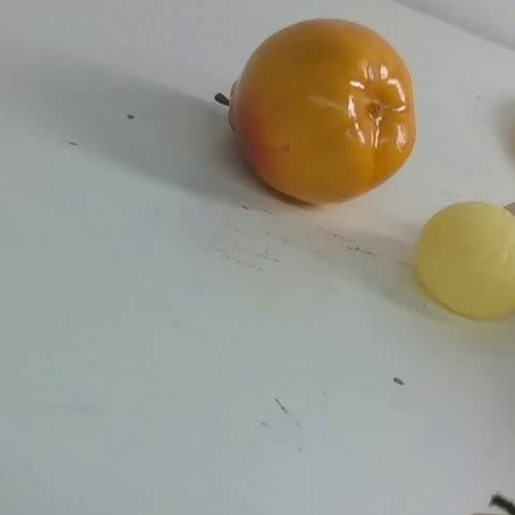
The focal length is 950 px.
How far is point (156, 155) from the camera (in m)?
0.415
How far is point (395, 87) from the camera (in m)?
0.408
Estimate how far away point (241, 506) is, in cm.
28.2
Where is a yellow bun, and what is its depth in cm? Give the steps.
Location: (475, 244)
Endpoints: (476, 202), (476, 317)
Size in pixels = 317 - 202 = 115 px
Actual size ≈ 5.0 cm
Depth = focal length * actual size / size in pixels = 950 * 5.0 / 115 = 41.3 cm
